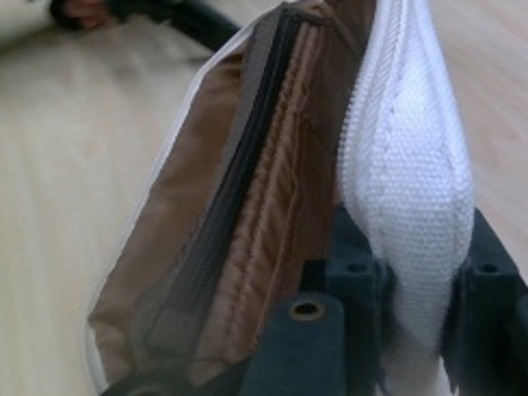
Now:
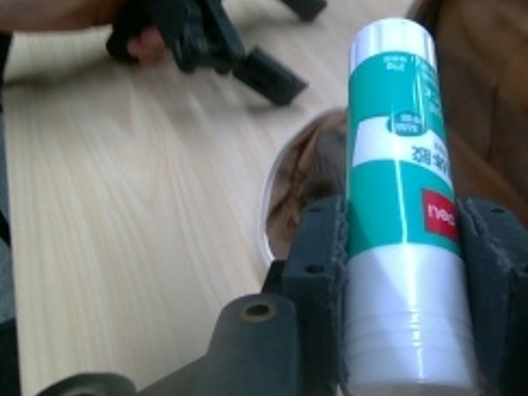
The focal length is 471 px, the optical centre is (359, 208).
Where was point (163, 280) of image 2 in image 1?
[97, 217]
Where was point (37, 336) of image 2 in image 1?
out of view
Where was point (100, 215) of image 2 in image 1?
[38, 164]
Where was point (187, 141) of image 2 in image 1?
[127, 94]
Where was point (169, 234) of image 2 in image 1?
[106, 176]
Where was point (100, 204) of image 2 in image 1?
[38, 154]
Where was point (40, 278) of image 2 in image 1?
out of view
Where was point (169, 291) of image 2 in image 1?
[103, 226]
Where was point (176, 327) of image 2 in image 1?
[108, 258]
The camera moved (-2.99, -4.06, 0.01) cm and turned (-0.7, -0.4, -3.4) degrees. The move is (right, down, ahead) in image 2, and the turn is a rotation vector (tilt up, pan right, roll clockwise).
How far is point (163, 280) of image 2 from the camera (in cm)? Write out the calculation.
Same point in image 1: (97, 217)
Lens distortion: small
Without the rotation = (97, 217) rotated by (0.7, 0.4, 3.4) degrees = (101, 196)
Disparity in y = 196 - 280 = -84 px
Pixels from centre = 196 - 208 = -12 px
Depth = (focal length * move down - pixels from centre * move ahead) / disparity = (471 * (-4.06) - (-12) * 0.01) / (-84) = (-1912.26 - (-0.12)) / (-84) = -1912.14 / (-84) = 22.8 cm
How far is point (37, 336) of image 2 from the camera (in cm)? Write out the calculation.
Same point in image 1: out of view, so can't triangulate
Estimated depth ≈ 21.0 cm
